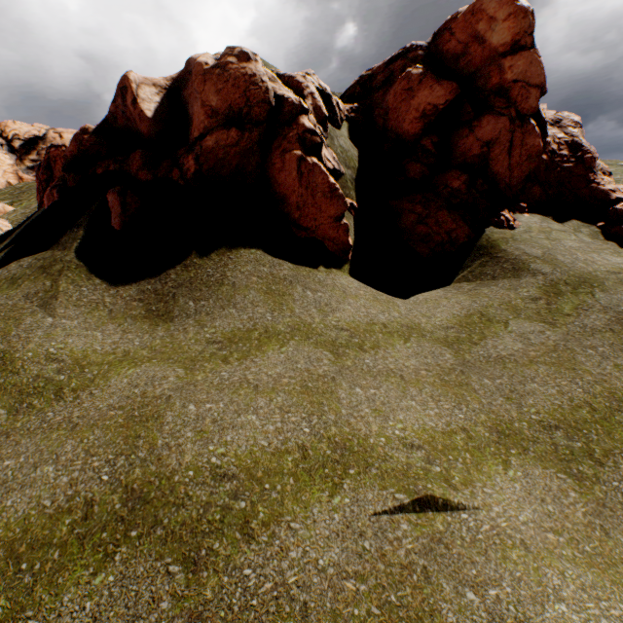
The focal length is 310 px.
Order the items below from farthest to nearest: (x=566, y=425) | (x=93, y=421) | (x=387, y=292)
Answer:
(x=387, y=292)
(x=566, y=425)
(x=93, y=421)

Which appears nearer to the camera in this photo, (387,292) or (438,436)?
(438,436)

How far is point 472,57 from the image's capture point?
41.7 ft

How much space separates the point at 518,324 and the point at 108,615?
9.78 m

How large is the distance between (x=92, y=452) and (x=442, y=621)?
5138 mm

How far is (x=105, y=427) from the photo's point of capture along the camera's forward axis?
5.08 m

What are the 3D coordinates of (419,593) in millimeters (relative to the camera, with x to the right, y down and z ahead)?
(1256, 3290, 3637)

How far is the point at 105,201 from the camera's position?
30.9ft

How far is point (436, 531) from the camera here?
4.22m

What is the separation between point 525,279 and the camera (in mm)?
9867

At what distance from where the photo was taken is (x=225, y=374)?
6090 mm

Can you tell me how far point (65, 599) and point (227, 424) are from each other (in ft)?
8.37

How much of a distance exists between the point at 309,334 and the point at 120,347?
13.7 ft

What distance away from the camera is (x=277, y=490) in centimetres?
439

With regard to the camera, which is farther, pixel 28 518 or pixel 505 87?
pixel 505 87

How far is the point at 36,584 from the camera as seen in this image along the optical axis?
368cm

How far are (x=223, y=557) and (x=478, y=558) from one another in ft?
10.6

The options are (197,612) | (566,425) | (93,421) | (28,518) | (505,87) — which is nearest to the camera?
(197,612)

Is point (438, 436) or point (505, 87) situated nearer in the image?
point (438, 436)

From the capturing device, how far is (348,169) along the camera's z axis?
1253cm

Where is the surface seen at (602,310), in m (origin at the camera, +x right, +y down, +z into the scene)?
(7.96, -0.04, 8.53)

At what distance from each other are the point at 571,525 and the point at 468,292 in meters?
6.84

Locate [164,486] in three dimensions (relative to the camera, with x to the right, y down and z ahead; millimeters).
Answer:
(-2081, 2465, 4395)
